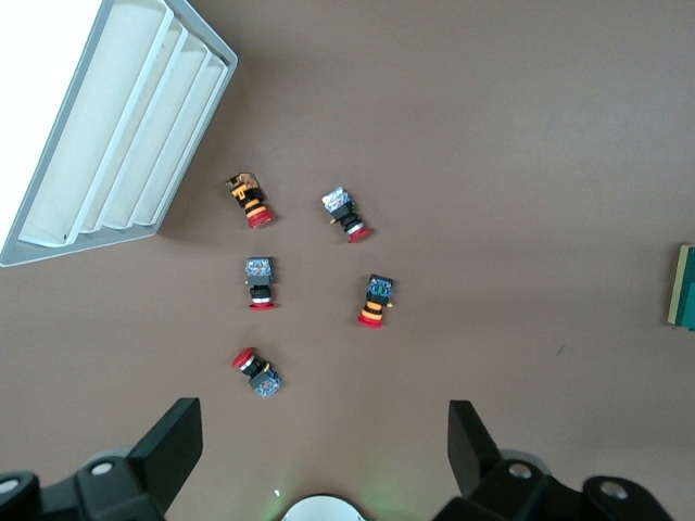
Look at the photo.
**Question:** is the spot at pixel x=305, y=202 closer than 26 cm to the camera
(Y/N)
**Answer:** N.

